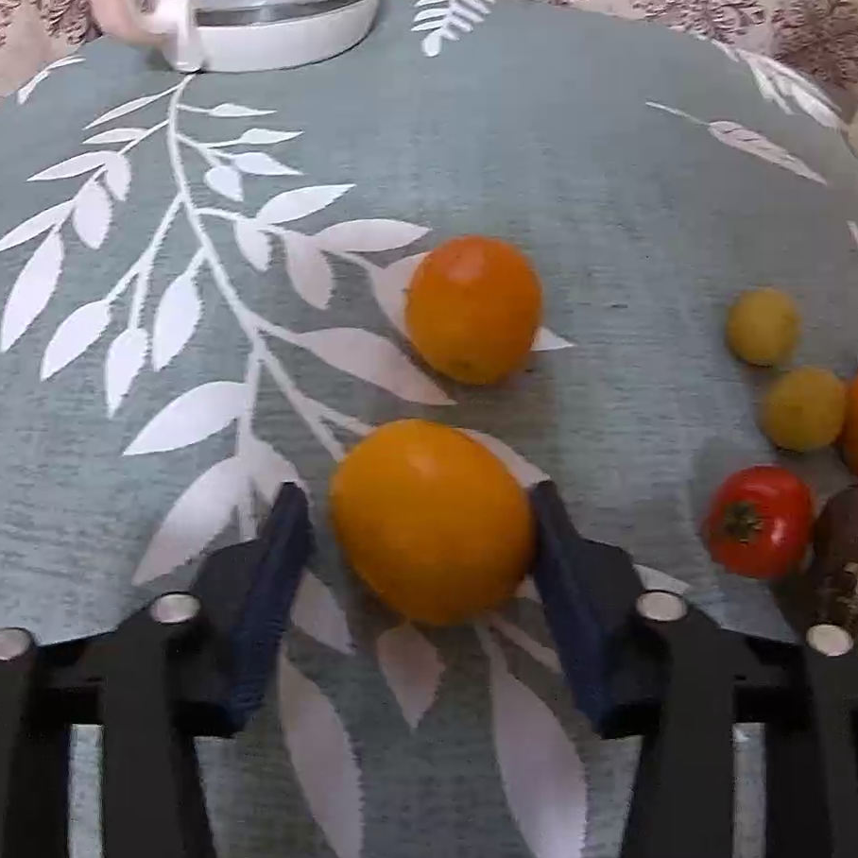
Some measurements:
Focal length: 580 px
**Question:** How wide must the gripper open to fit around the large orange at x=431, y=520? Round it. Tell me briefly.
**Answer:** 3cm

